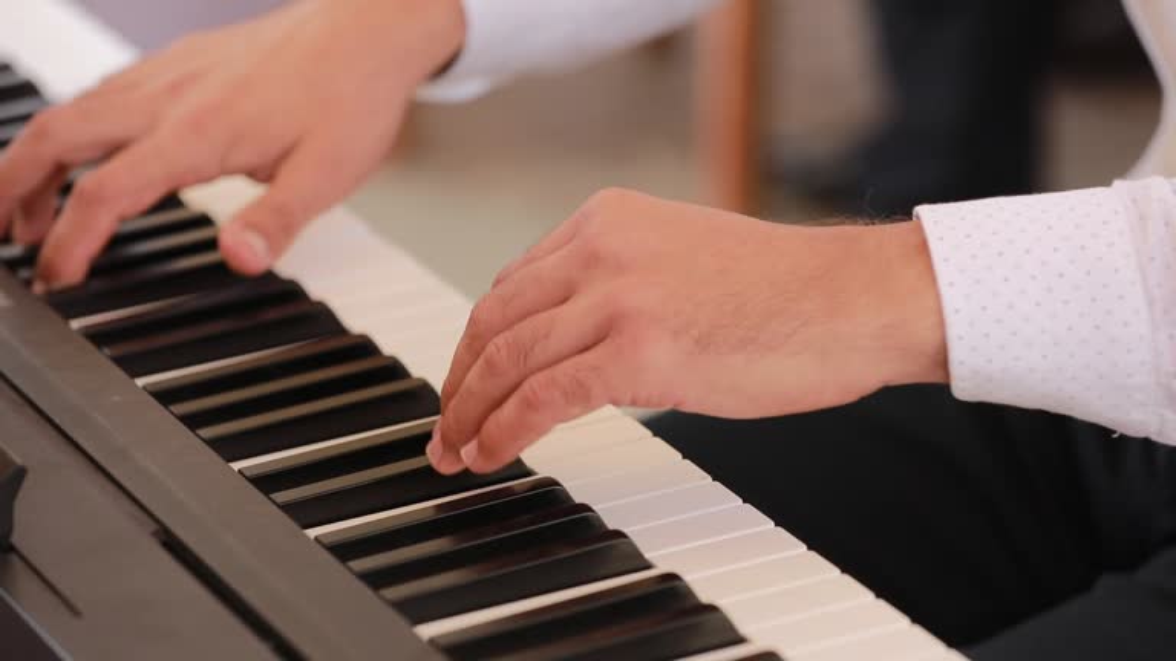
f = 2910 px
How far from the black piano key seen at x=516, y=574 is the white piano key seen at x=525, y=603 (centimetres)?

~1.5 centimeters

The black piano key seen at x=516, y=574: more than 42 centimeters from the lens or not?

Yes

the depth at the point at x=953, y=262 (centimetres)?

~106.8 centimeters

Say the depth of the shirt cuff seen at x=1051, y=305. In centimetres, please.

~106.5 centimeters

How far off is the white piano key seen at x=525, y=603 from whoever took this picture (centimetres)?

~99.8 centimeters

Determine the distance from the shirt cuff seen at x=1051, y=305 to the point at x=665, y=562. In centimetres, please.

~17.4 centimeters

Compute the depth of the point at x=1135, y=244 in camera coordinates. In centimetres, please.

~106.5 centimeters

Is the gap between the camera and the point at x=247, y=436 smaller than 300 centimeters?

Yes

